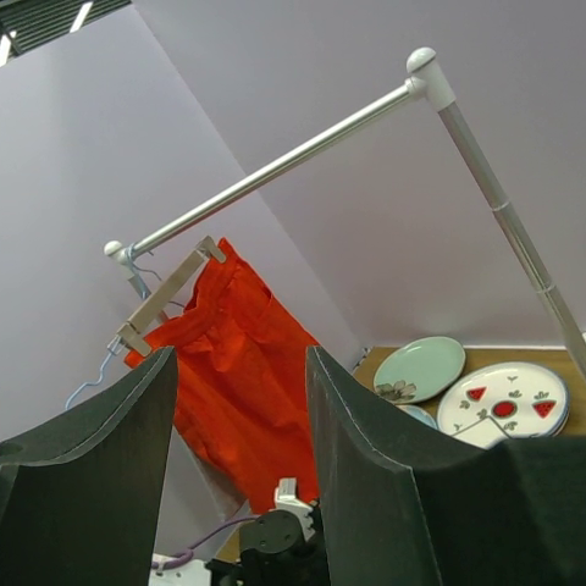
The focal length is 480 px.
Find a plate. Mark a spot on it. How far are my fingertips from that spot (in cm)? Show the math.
Where the fingertips would meet: pixel (238, 359), depth ~ 14.9 cm
Plate: pixel (521, 396), depth ~ 77.6 cm
Forward = object depth - fingertip depth = 77.6 - 14.9 = 62.7 cm
Right of the fingertips ~ 43.6 cm
Down from the fingertips ~ 14.4 cm
Total distance = sqrt(forward**2 + right**2 + down**2) = sqrt(62.7**2 + 43.6**2 + 14.4**2) = 77.7 cm
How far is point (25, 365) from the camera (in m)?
0.781
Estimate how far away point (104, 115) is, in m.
0.902
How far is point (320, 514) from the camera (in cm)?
59.3
